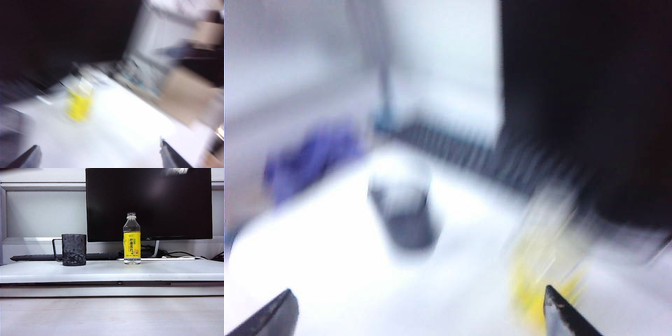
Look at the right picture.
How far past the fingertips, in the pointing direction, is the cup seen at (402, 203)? About 9.5 inches
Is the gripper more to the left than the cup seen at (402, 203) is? Nope
